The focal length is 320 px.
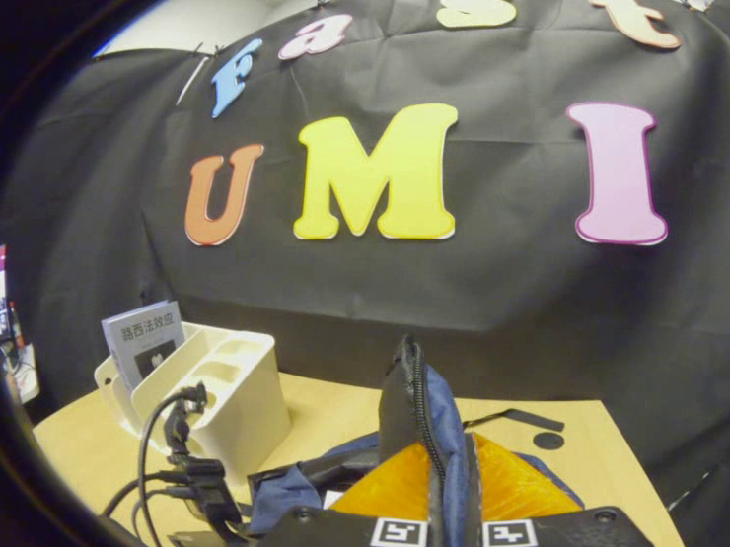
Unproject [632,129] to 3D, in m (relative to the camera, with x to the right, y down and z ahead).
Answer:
(0.410, -0.306, 0.354)

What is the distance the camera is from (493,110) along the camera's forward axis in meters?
0.50

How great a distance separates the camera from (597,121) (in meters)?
0.39

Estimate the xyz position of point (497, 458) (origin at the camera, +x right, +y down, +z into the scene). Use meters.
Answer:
(0.044, 0.075, 0.091)

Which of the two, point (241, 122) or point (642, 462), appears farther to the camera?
point (241, 122)

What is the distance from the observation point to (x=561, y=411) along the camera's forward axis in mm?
484

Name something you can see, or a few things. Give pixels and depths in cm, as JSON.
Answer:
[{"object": "small dark disc", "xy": [547, 441], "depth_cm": 40.8}, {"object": "black cloth wall", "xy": [712, 329], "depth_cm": 31.4}, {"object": "pale wooden table", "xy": [594, 447], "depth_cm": 35.7}]

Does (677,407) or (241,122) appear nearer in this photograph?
(677,407)

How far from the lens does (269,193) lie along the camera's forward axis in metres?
0.74

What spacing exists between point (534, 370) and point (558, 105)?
1.876 ft

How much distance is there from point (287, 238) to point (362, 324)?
0.28 m

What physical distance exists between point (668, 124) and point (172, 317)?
987 mm

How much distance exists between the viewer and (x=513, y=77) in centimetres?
48.0

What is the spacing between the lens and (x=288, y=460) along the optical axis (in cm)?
41.4

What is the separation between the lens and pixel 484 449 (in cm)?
9.9

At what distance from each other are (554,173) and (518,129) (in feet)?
0.39

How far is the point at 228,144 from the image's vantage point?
2.645 feet

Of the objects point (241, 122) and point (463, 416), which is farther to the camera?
point (241, 122)
